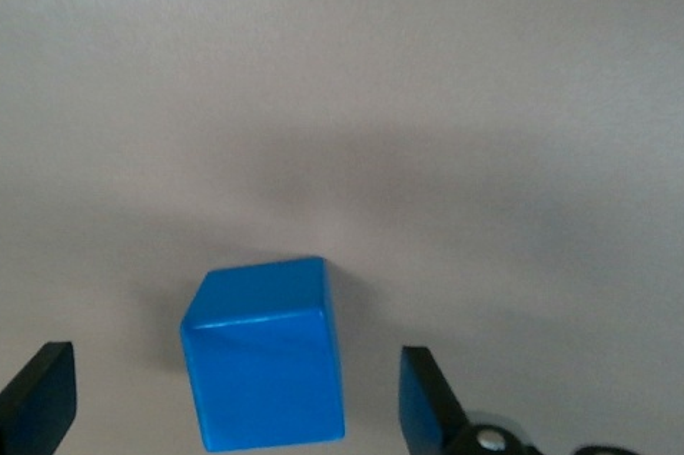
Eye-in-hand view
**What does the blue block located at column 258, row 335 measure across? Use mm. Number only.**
49

